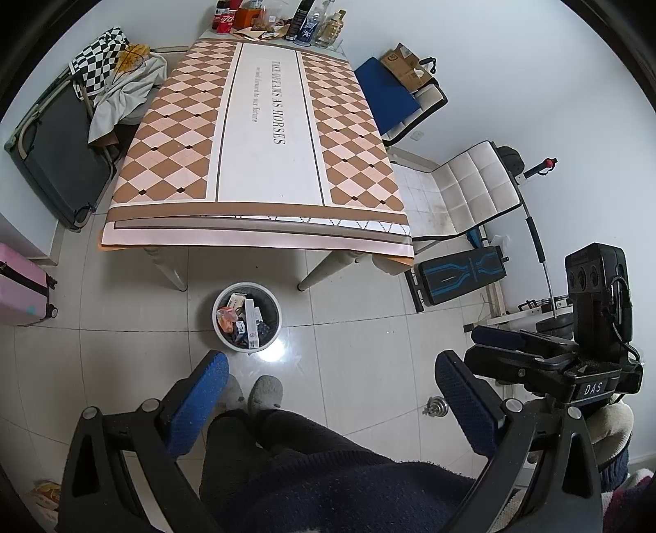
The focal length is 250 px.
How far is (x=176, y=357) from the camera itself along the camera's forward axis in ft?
2.861

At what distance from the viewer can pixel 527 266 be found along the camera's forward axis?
70.09 inches

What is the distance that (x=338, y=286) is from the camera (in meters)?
1.297

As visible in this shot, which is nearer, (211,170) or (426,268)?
(211,170)

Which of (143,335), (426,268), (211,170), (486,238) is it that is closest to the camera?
(211,170)

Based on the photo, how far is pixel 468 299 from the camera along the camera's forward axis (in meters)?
1.738

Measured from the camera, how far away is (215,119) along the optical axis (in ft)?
1.596

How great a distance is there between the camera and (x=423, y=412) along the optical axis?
128.3 cm

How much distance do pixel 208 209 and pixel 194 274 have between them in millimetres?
707

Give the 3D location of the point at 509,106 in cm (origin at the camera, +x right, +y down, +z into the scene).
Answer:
(139.9, -134.4, 126.1)

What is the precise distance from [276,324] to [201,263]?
48.6 cm

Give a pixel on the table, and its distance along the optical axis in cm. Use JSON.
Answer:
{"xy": [263, 135], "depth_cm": 52.2}

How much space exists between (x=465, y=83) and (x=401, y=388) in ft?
6.593

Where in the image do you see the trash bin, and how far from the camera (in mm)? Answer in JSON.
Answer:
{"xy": [247, 317], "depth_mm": 846}

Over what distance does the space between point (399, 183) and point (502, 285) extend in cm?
163.7

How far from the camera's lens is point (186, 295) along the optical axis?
0.968 meters

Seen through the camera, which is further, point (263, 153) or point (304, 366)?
point (304, 366)

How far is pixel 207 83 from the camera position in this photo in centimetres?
51.4

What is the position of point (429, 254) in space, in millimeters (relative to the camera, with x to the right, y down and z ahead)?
(694, -166, 1692)
